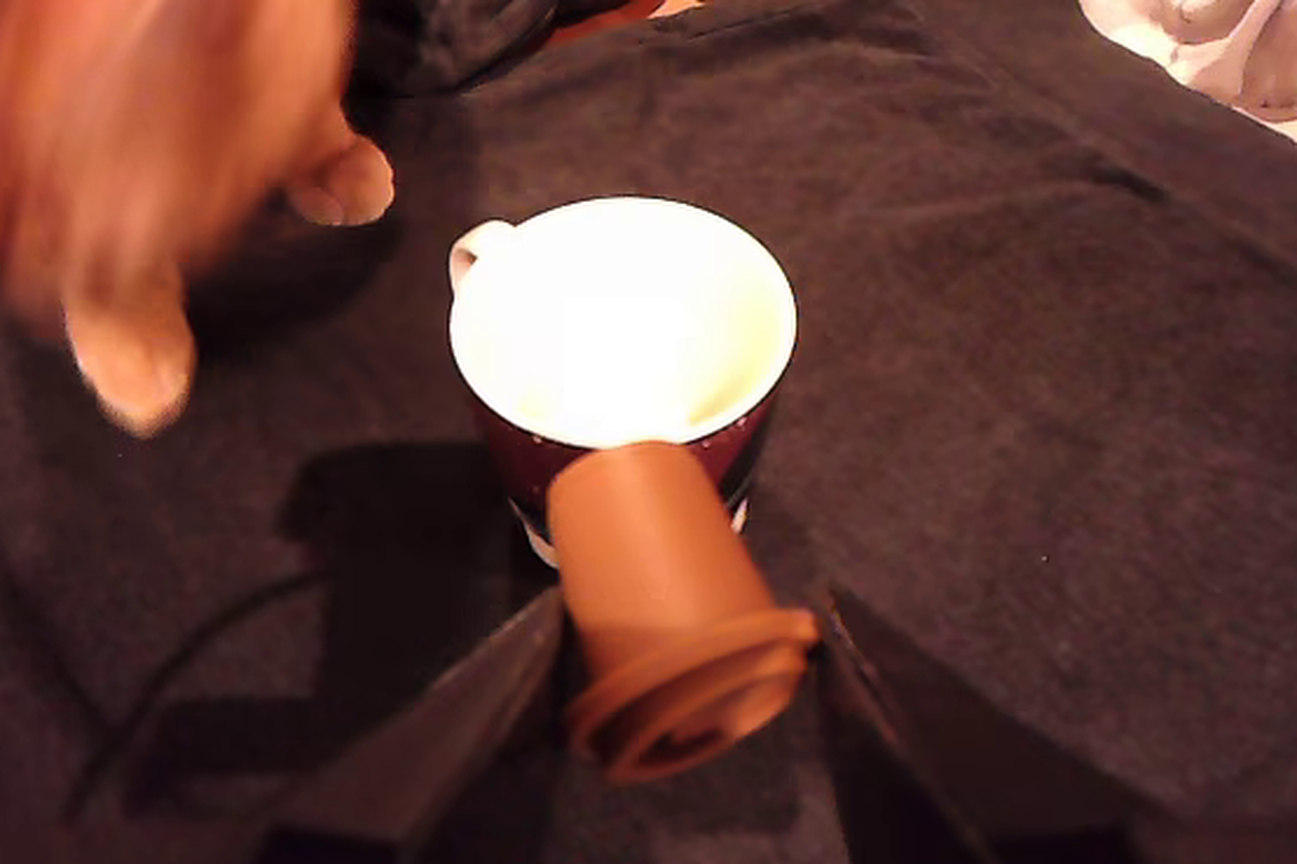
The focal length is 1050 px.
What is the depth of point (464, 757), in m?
0.086
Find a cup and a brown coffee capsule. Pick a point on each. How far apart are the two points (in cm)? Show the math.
Cup: at (621, 321), depth: about 29.2 cm
Brown coffee capsule: at (694, 654), depth: about 11.0 cm
Gap in the image plane: about 4.7 cm
Depth gap = 29.2 - 11.0 = 18.2 cm
Total distance = sqrt(gap in the image plane^2 + depth gap^2) = sqrt(4.7^2 + 18.2^2) = 18.8 cm
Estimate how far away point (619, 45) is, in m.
0.439
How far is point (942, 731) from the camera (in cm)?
8.9
